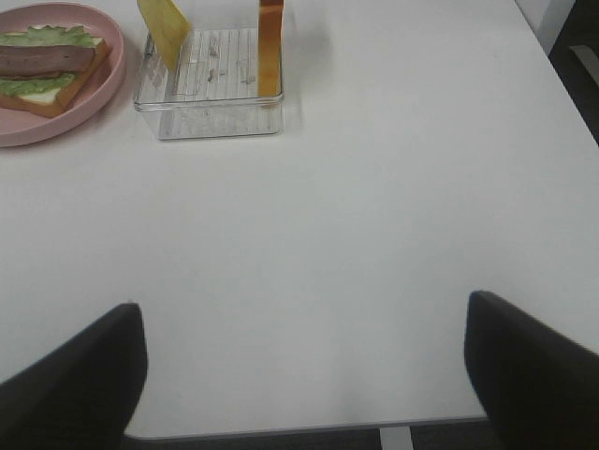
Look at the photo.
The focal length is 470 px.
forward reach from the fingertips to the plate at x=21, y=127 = 354 mm
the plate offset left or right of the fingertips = Left: 258 mm
